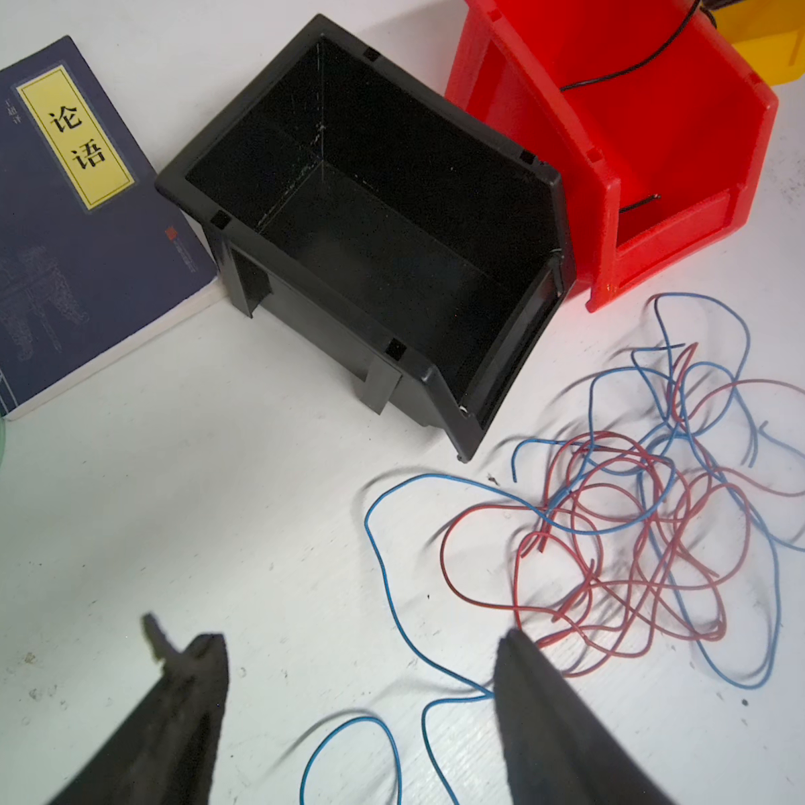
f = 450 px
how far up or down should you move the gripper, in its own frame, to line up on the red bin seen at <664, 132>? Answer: Up 9.9 cm.
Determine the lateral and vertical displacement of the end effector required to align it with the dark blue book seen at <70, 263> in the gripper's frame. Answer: Left 16.0 cm; up 3.7 cm.
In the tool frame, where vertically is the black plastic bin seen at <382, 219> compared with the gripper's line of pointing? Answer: Up 5.3 cm.
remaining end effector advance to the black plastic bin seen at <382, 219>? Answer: 23.4 cm.
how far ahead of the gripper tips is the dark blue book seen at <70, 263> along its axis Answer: 18.9 cm.
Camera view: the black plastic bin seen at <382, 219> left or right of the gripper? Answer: Right.
